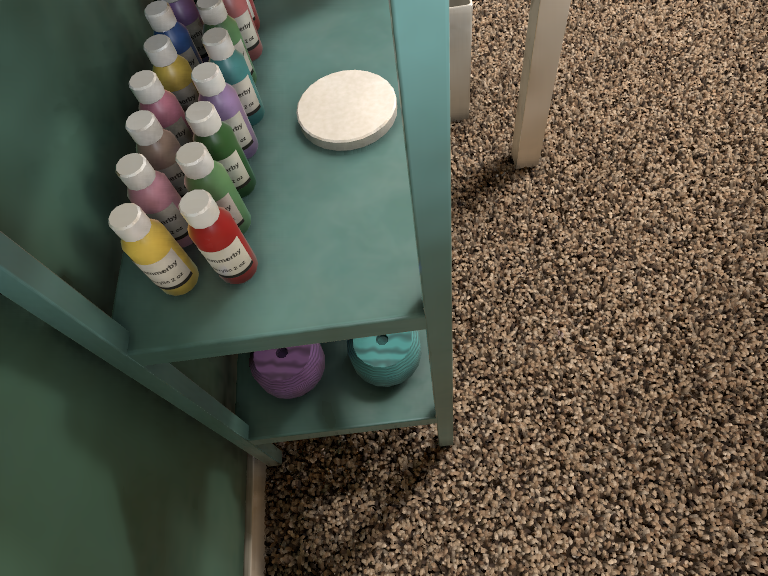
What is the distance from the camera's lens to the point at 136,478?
1.647ft

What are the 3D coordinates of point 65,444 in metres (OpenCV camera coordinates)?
(-0.242, 0.119, 0.412)

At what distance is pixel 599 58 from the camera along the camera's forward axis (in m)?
1.185

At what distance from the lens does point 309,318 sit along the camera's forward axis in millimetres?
440

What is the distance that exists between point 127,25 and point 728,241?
0.964 m

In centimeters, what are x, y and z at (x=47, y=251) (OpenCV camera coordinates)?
(-26.1, -2.8, 42.1)

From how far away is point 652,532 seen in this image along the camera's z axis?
0.740 meters

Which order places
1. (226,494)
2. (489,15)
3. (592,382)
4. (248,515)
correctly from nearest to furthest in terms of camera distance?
(226,494) → (248,515) → (592,382) → (489,15)

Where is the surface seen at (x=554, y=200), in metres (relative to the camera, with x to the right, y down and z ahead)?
(0.324, -0.166, 1.032)

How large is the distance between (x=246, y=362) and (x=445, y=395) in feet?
0.987

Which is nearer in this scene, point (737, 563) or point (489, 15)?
point (737, 563)

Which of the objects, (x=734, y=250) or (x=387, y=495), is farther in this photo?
(x=734, y=250)

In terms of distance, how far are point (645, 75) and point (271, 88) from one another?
0.918 m

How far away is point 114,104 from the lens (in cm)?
55.3

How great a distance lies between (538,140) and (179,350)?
0.789 m

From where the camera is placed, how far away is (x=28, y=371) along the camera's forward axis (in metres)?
0.384

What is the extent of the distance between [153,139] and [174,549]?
0.404m

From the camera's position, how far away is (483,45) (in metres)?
1.247

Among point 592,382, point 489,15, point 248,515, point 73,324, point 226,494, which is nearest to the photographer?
point 73,324

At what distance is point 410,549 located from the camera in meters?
0.768

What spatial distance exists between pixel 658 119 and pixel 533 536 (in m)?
0.830

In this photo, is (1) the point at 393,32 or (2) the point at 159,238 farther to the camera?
(2) the point at 159,238

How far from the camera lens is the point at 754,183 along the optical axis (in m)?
0.988
